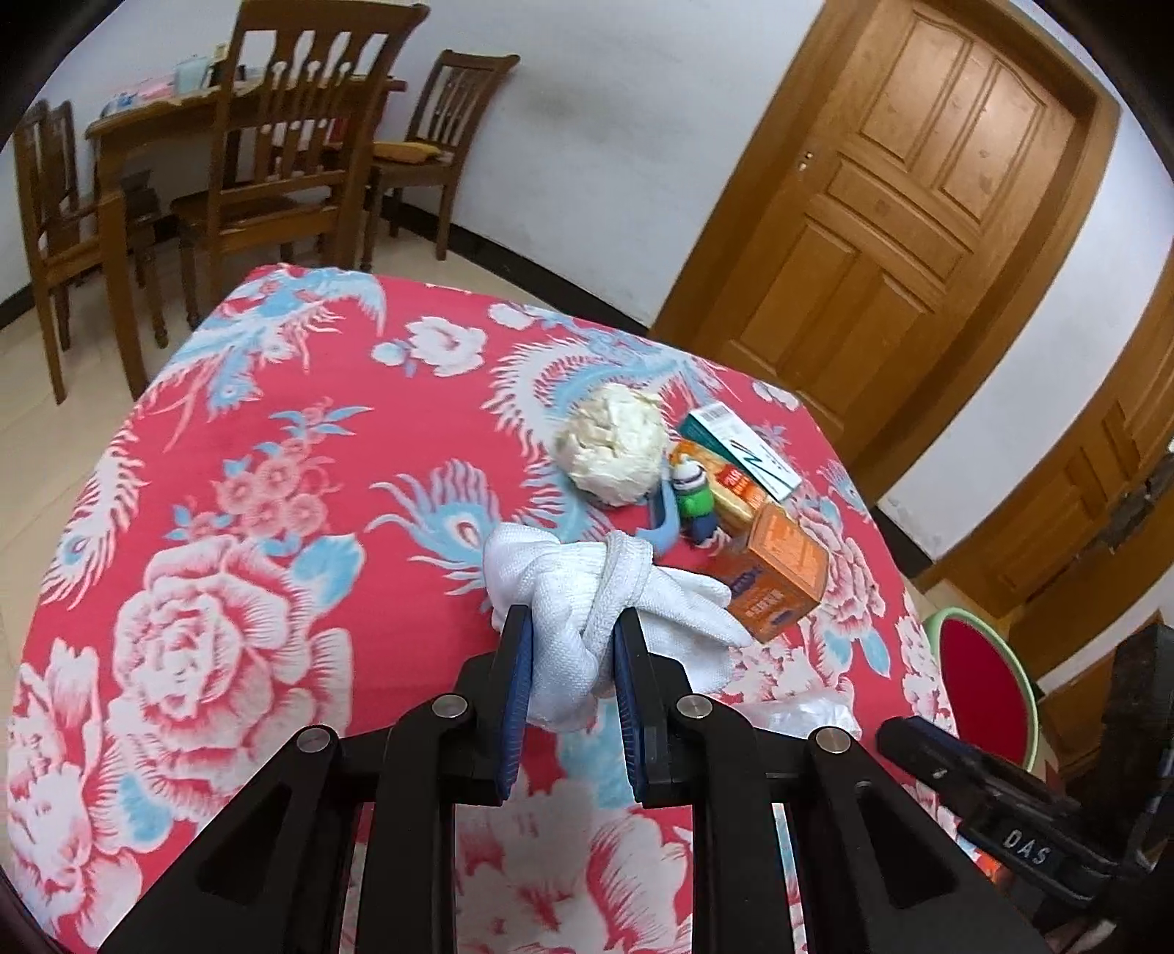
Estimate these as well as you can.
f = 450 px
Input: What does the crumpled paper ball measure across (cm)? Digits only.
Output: 6.0
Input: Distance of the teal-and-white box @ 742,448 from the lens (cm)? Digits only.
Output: 30.1
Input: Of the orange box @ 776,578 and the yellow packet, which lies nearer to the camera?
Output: orange box
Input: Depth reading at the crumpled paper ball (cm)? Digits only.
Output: 22.2
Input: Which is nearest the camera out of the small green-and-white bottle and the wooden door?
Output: small green-and-white bottle
